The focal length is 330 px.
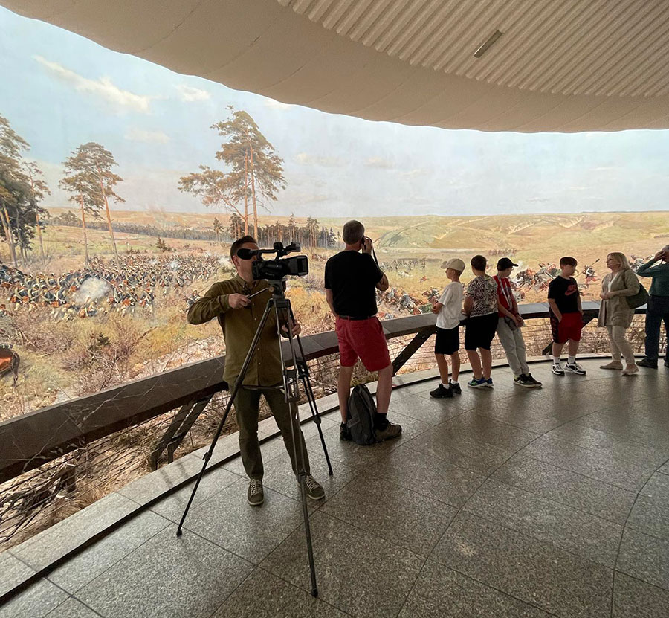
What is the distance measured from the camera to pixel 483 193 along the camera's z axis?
16391mm

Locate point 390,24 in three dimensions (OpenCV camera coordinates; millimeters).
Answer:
(420, -2130, 2465)

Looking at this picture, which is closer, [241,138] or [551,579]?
[551,579]

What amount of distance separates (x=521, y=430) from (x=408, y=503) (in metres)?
1.15

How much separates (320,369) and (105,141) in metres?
7.85

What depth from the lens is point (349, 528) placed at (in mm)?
1460

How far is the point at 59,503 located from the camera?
1937 mm

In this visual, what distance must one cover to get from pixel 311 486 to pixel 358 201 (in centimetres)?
1335

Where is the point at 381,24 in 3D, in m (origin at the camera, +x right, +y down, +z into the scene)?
(0.35, -2.10, 2.43)

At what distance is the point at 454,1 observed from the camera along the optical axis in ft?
7.65

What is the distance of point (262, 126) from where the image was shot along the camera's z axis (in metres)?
12.6

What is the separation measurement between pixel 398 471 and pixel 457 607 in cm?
74

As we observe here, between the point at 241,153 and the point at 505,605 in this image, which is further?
the point at 241,153

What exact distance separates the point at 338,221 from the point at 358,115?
9.02 m

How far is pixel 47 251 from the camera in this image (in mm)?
5551

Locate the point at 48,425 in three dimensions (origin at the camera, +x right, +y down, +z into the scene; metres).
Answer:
(-1.23, 0.50, 1.42)

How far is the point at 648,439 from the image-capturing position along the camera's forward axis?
212 cm

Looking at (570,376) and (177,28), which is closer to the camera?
(177,28)

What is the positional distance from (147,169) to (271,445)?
8767 millimetres

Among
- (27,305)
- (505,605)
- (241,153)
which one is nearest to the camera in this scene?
(505,605)

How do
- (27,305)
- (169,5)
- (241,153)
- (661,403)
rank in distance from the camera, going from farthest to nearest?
1. (241,153)
2. (27,305)
3. (661,403)
4. (169,5)

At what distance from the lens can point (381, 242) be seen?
43.5 feet

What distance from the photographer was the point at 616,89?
11.5 ft
